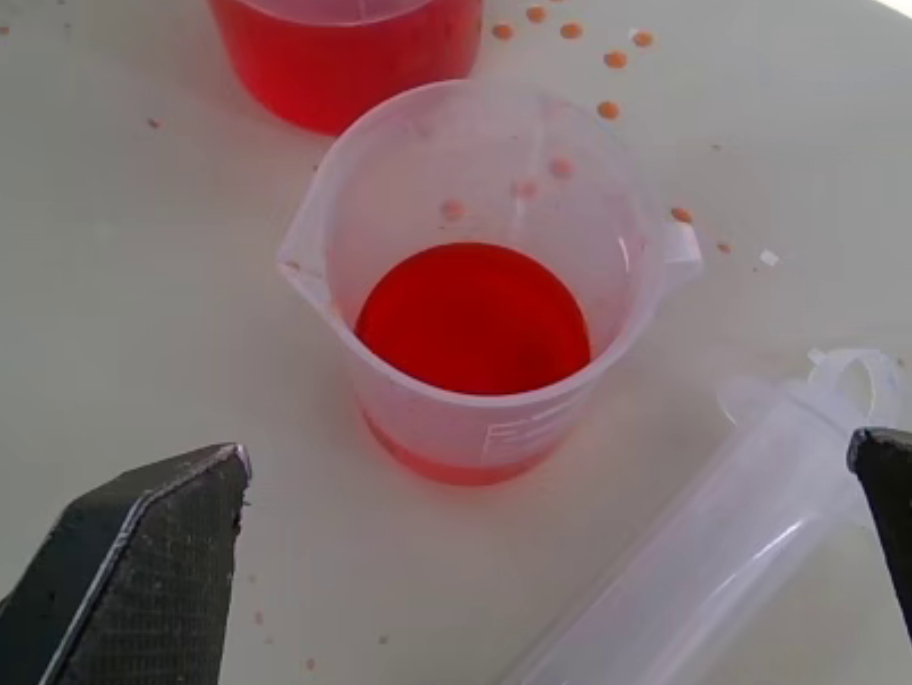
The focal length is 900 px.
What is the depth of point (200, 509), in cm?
8.7
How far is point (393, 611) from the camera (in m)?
0.250
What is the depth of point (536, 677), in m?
0.225
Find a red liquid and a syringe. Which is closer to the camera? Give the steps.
Red liquid: at (323, 75), depth ~ 26.5 cm
Syringe: at (609, 674), depth ~ 22.3 cm
Comparison: 22.3 < 26.5
Answer: syringe
